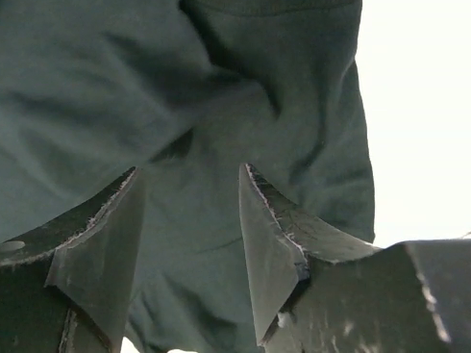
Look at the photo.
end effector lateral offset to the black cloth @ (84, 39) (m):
0.058 to the left
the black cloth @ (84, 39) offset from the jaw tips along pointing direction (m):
0.083
